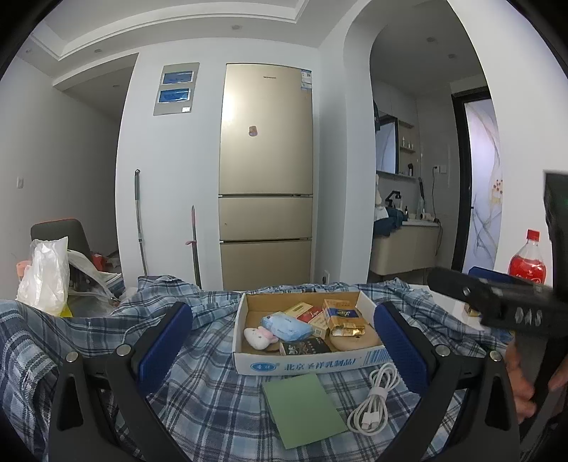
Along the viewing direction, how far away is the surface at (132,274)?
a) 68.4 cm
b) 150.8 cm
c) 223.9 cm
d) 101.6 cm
b
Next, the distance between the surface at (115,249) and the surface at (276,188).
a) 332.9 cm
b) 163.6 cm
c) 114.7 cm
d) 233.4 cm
a
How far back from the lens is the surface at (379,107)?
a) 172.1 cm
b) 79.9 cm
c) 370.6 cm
a
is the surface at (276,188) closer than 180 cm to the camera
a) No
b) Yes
b
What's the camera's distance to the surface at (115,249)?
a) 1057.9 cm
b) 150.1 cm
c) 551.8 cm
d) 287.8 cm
d
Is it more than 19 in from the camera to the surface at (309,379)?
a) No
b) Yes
a
